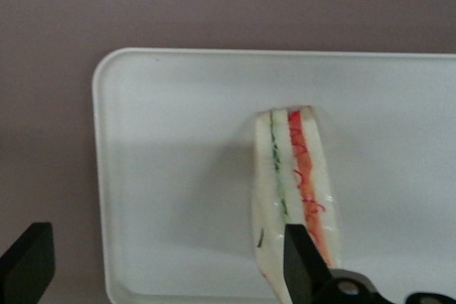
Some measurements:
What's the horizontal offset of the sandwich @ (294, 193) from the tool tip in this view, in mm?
Just about 81 millimetres to the right.
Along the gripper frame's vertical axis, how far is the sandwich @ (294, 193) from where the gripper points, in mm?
Move the gripper 34 millimetres down.
